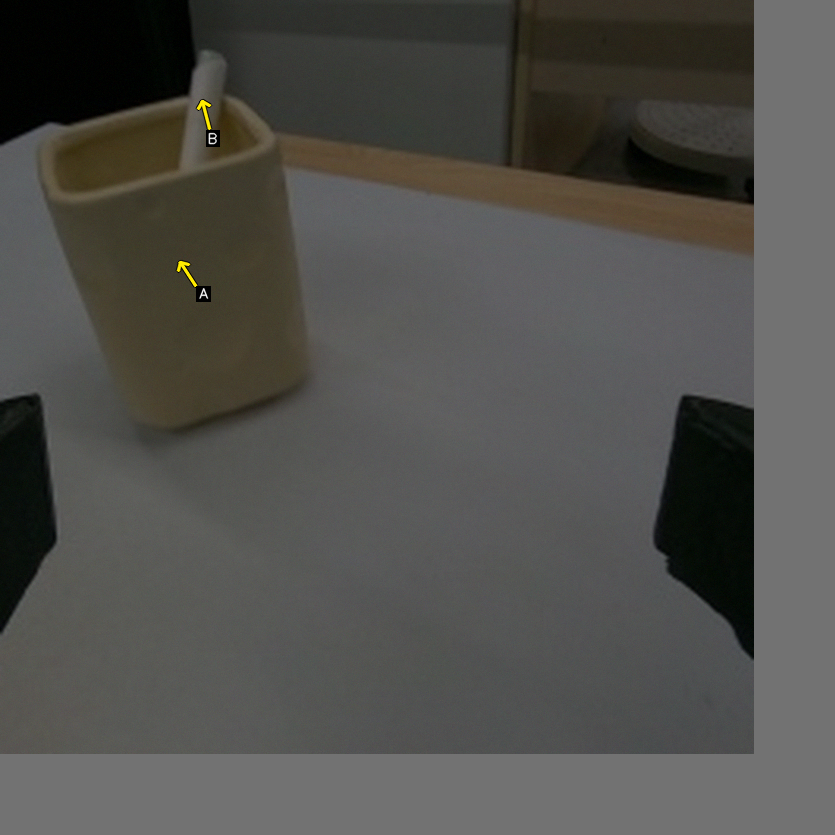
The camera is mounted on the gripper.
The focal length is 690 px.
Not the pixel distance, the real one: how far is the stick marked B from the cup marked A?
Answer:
~7 cm
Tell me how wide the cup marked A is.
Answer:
~8 cm
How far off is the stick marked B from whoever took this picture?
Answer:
~26 cm
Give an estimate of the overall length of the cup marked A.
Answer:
~13 cm
